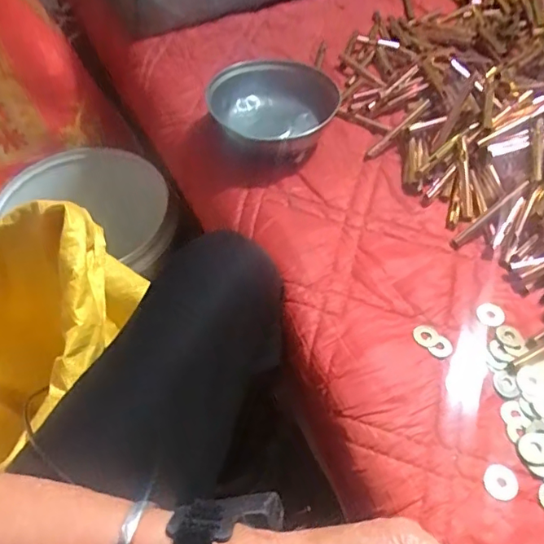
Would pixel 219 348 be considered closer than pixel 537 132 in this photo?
Yes

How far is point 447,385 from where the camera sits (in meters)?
0.41

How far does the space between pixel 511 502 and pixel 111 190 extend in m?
0.70

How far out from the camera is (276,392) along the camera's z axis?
1.518ft

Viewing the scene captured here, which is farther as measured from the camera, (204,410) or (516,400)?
(204,410)

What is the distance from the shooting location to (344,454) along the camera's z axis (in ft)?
1.30

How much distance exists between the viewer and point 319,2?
0.79 meters

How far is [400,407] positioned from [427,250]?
0.560 ft

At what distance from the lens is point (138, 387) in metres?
0.43

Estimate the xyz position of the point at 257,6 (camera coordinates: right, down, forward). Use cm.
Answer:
(-2.1, -39.5, 77.2)

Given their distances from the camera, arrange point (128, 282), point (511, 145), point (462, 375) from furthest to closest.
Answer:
point (128, 282), point (511, 145), point (462, 375)

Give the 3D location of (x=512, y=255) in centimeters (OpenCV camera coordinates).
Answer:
(22.3, -1.5, 48.2)

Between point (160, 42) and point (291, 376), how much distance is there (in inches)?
20.88

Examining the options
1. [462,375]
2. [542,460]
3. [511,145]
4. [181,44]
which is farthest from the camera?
[181,44]

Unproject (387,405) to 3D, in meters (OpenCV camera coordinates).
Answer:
(0.089, 0.102, 0.400)

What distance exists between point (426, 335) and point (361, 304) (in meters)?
0.06

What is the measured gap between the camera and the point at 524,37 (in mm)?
693

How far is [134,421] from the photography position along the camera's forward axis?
43.3 centimetres

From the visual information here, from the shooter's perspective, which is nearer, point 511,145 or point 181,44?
point 511,145

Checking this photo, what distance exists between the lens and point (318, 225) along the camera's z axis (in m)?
0.52

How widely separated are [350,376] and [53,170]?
0.67m

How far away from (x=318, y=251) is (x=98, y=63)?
0.85m

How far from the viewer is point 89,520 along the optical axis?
28.8cm
